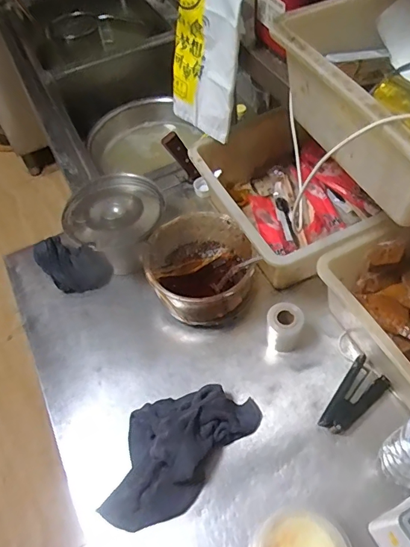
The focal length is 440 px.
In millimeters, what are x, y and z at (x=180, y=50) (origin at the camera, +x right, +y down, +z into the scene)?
(-41, -375, 748)

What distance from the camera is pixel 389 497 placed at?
57.0 centimetres

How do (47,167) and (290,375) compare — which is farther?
(47,167)

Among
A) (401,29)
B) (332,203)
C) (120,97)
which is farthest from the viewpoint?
(120,97)

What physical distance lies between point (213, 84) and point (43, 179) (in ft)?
5.11

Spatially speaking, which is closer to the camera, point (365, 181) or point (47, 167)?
point (365, 181)

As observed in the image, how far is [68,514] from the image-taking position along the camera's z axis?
1388 millimetres

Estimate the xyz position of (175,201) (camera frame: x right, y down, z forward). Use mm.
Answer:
(-61, -149, 916)

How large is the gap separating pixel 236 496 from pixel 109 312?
0.36 m

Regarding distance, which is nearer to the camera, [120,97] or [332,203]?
[332,203]

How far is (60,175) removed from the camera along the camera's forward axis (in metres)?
2.11

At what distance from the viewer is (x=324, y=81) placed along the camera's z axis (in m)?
0.42

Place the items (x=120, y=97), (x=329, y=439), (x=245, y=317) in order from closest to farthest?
(x=329, y=439) → (x=245, y=317) → (x=120, y=97)

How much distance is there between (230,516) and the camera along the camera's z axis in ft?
1.87

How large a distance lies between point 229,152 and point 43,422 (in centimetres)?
114.7

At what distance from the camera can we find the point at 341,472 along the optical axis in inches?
23.45

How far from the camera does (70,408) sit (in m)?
0.66

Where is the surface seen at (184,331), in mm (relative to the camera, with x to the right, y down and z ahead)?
(-35, 99, 748)

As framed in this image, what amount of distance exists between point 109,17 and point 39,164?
781mm

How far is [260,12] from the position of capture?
0.64 meters

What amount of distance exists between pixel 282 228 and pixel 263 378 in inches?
11.44

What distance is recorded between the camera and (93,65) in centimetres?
128.0

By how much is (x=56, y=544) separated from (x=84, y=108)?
134.3cm
